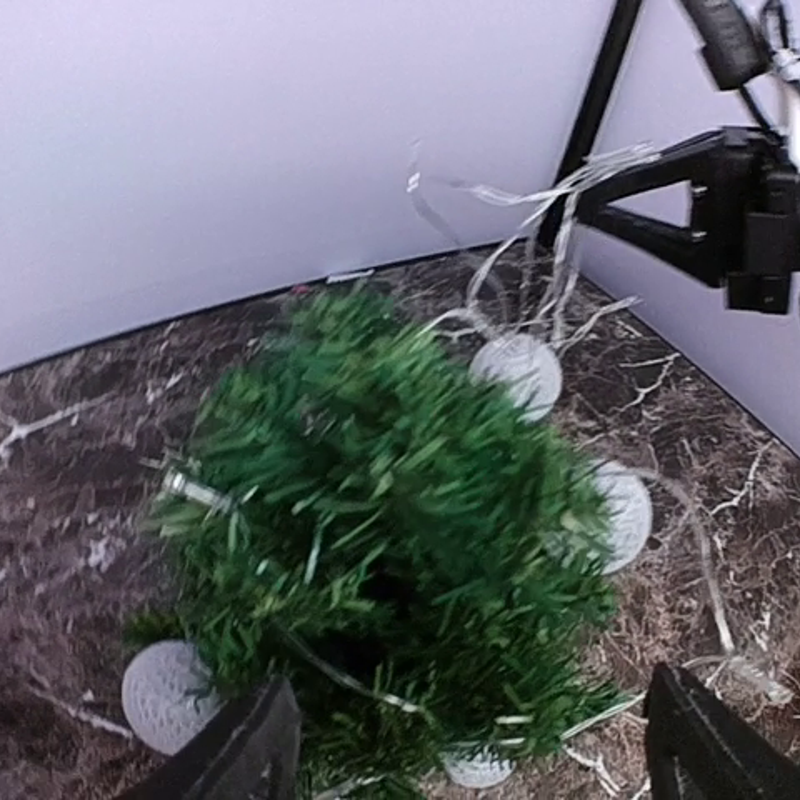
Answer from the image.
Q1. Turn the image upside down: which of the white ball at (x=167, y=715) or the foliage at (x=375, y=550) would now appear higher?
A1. The white ball.

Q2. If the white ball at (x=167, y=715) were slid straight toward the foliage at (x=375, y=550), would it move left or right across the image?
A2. Right.

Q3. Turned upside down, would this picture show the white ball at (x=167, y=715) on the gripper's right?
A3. Yes.

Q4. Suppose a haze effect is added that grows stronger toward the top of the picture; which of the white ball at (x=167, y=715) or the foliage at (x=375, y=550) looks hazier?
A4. The foliage.

